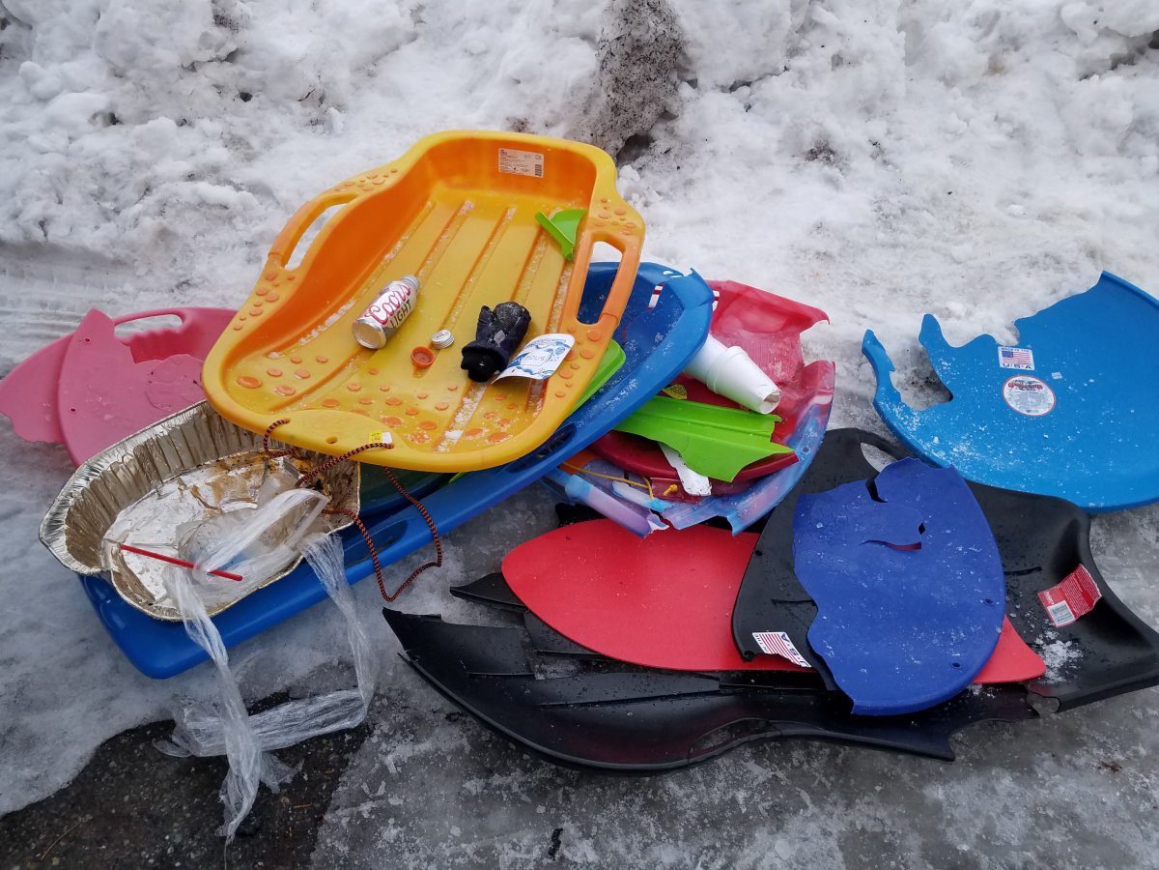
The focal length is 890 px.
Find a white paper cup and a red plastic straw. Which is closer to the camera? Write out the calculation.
White paper cup: pixel (734, 376), depth ≈ 151.3 cm
Red plastic straw: pixel (178, 562), depth ≈ 125.7 cm
Comparison: 125.7 < 151.3
Answer: red plastic straw
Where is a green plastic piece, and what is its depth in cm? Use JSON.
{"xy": [708, 435], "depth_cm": 145.6}
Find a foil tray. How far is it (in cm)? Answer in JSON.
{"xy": [173, 499], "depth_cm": 140.8}
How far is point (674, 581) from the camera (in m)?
1.386
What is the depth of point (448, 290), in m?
1.620
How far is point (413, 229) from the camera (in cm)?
174.8
